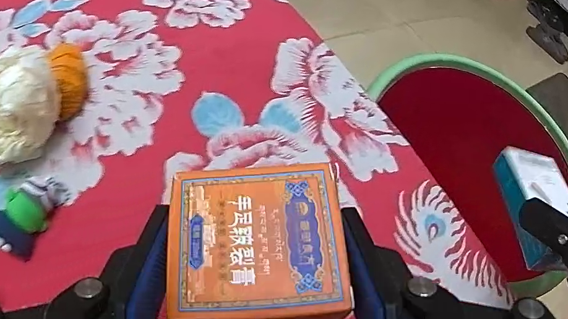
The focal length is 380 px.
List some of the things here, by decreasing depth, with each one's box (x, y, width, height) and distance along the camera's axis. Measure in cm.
1. orange pumpkin: [48, 43, 40, 78]; 22.6 cm
2. green plastic object: [4, 188, 44, 46]; 16.3 cm

